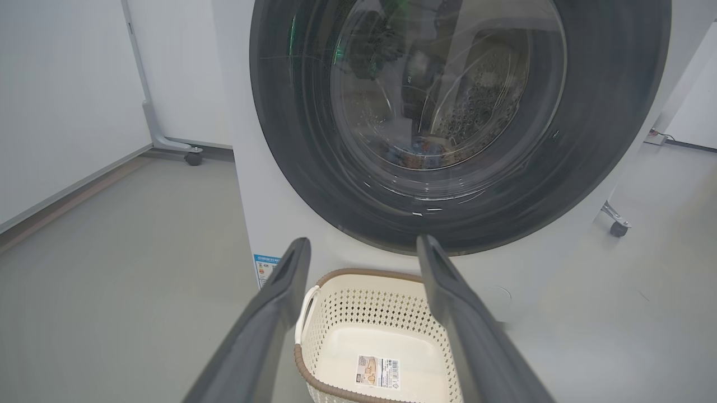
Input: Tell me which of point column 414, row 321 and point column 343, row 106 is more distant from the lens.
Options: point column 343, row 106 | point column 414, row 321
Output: point column 414, row 321
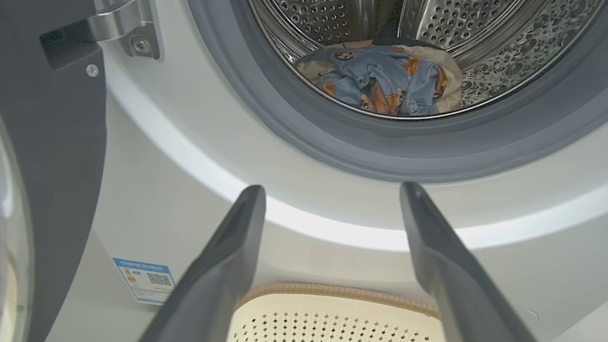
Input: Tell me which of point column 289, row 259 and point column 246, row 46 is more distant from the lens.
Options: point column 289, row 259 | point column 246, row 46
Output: point column 289, row 259
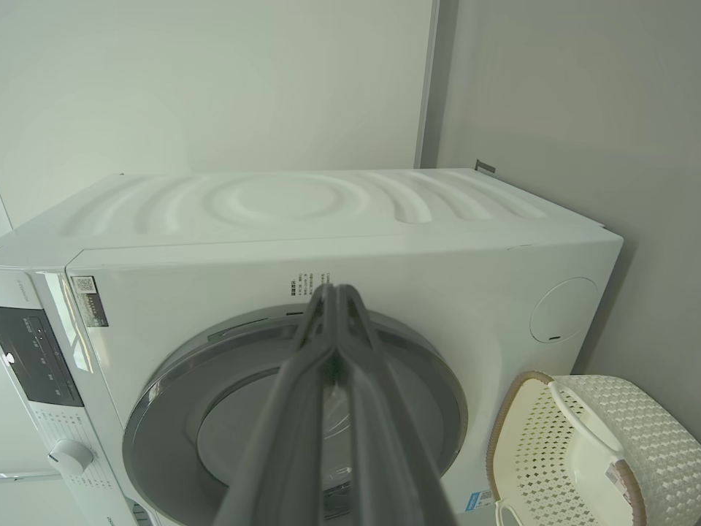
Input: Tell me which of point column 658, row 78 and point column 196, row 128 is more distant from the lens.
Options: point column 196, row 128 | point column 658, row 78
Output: point column 196, row 128
